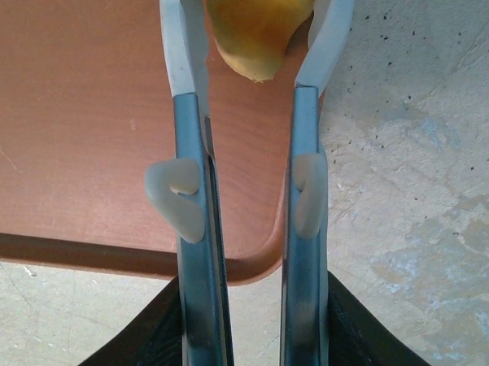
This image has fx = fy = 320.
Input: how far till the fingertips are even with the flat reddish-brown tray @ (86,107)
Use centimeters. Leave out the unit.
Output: 8.0
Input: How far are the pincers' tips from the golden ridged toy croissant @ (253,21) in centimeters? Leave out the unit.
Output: 9.5
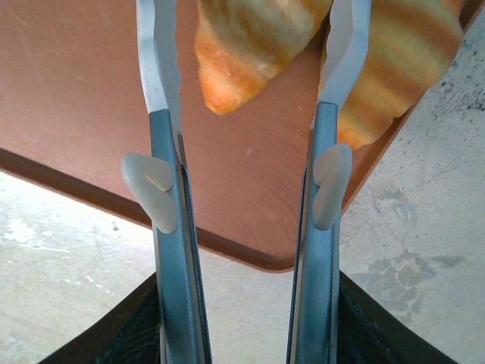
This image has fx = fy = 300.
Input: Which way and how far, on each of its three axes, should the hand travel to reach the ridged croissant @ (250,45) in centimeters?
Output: right: 0.1, up: 6.4, forward: 9.9
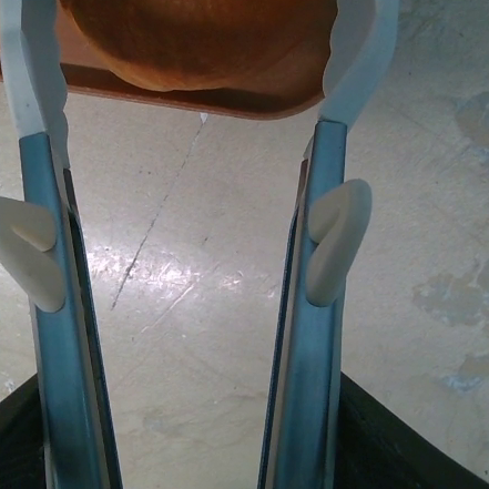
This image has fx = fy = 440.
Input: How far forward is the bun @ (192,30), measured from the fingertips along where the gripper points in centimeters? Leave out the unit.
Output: 6.7
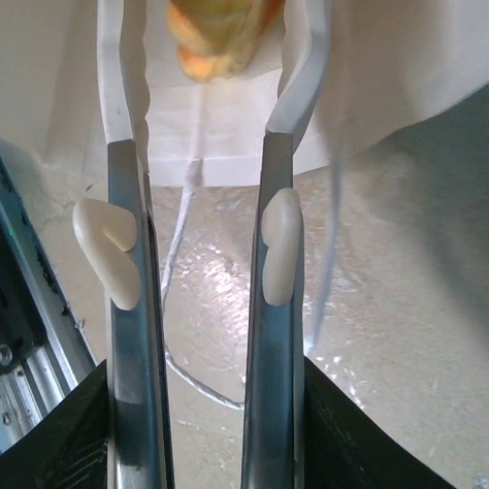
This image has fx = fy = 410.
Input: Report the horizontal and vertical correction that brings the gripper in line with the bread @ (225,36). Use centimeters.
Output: right: 0.8, up: 7.0
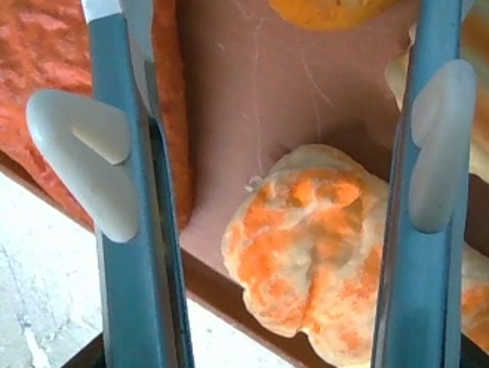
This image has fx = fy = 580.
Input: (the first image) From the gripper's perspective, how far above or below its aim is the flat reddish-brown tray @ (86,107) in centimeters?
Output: up: 3.3
